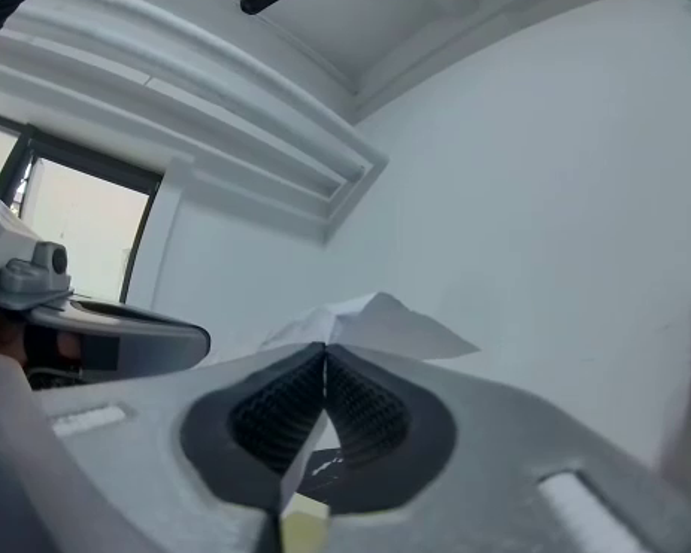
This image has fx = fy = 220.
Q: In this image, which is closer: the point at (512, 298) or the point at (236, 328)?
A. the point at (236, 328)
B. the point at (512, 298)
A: B
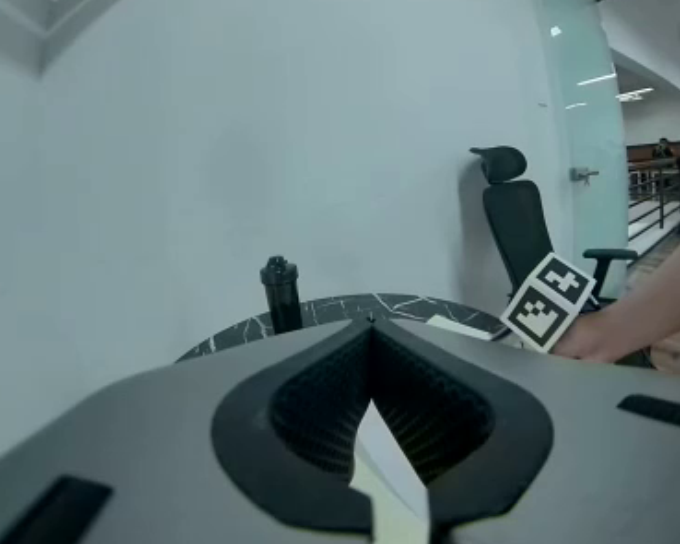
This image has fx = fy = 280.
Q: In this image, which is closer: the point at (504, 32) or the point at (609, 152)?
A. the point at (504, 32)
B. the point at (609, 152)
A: A
